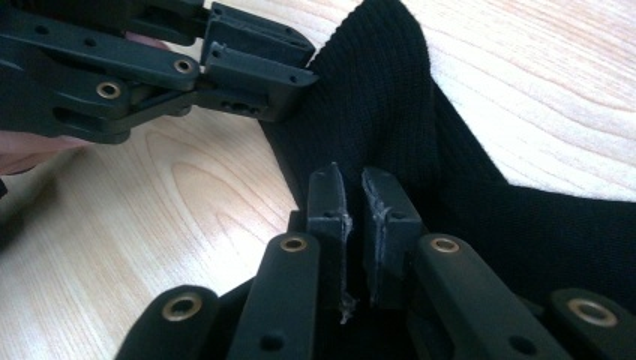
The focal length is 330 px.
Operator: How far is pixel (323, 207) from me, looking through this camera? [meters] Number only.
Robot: 0.080
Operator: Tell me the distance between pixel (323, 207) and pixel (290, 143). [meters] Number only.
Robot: 0.053
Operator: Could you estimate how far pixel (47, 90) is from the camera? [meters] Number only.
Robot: 0.079
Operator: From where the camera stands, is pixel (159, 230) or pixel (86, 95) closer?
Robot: pixel (86, 95)
